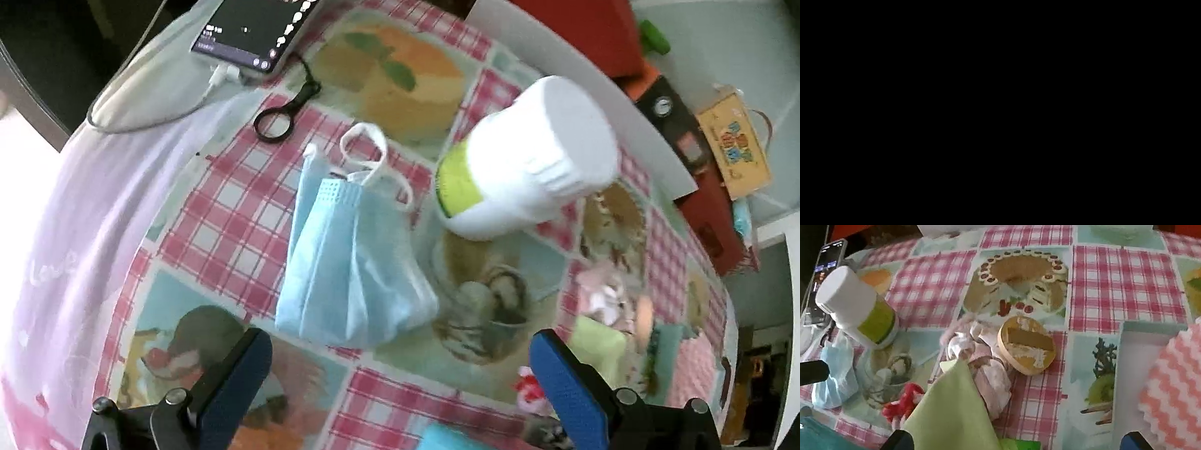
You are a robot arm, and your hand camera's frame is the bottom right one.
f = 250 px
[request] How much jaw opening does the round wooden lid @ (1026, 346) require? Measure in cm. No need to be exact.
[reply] 5 centimetres or so.
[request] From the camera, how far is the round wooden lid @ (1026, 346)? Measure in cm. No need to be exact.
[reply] Depth: 19 centimetres.
